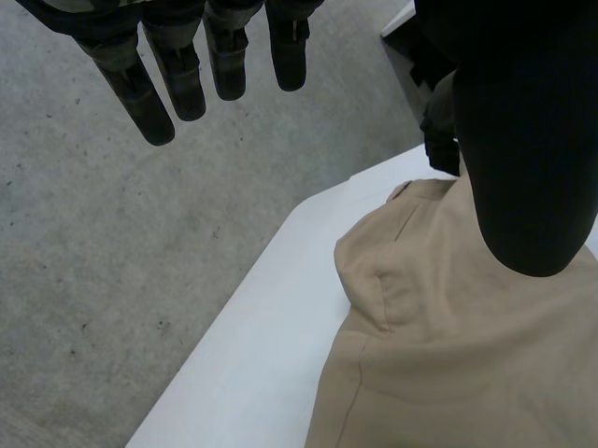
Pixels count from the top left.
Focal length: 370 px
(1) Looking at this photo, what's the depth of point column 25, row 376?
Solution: 0.491 m.
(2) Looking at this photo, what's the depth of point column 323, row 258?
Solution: 0.583 m.
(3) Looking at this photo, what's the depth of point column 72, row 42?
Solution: 0.641 m.
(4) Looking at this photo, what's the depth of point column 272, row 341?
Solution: 0.496 m.
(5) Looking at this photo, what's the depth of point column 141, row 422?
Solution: 0.571 m.
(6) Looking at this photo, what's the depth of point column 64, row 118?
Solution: 0.602 m.
